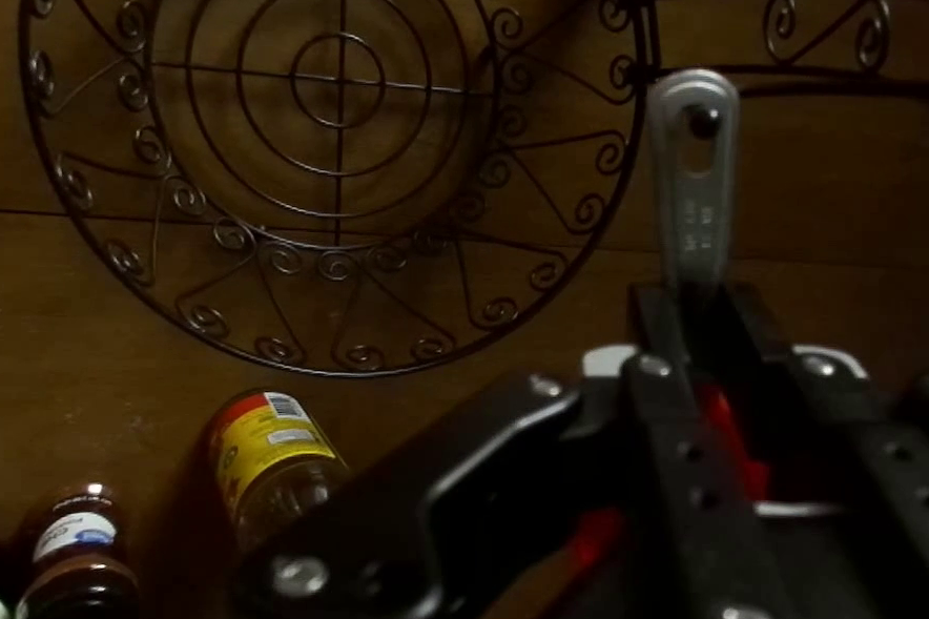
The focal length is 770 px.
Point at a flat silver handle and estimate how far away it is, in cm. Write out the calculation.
Position in the image: (695, 184)
Edge pixels: (694, 68), (694, 284)
Size in pixels = 284 − 68 = 216 px
Physical size ≈ 4.4 cm
Distance = focal length × physical size ÷ size in pixels = 770 × 4.4 ÷ 216 = 15.7 cm
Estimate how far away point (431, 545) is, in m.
0.09
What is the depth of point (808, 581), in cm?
8.5
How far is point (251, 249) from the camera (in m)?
0.46
